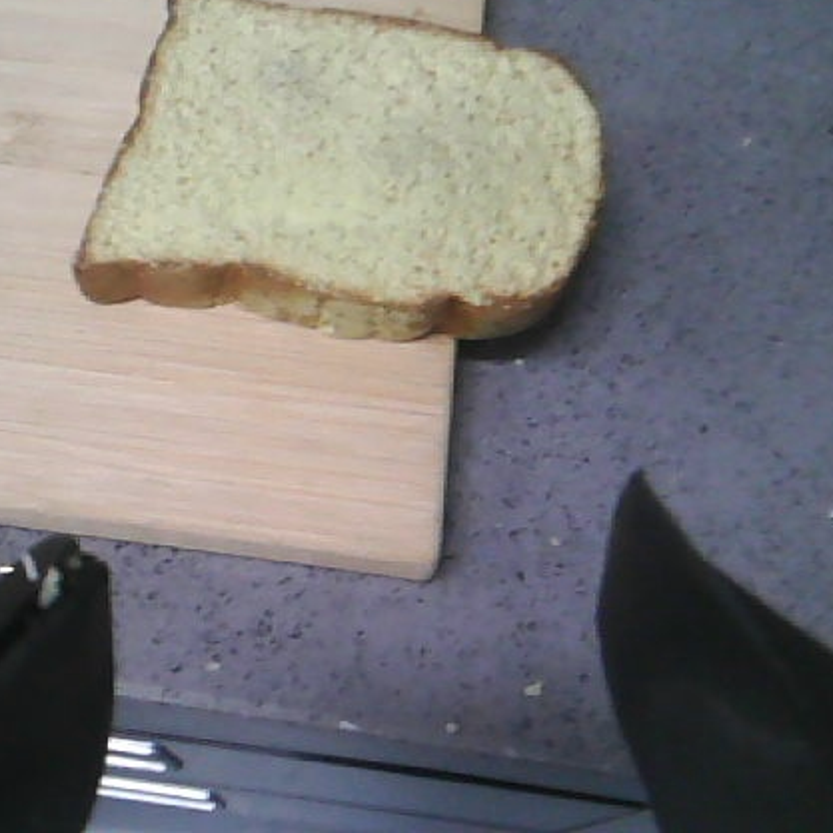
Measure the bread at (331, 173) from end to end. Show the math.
True span ≈ 13.9 cm
Edge pixels: (123, 141), (595, 215)
Apparent span = √((595 − 123)² + (215 − 141)²) = 478 px
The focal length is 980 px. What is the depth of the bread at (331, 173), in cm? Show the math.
Distance from the camera = focal length × true span ÷ apparent span = 980 × 13.9 ÷ 478 = 28.5 cm
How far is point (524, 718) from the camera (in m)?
0.24
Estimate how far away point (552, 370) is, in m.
0.29
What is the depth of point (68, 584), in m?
0.10
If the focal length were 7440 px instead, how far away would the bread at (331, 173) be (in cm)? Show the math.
Distance from the camera = focal length × true span ÷ apparent span = 7440 × 13.9 ÷ 478 = 216.4 cm
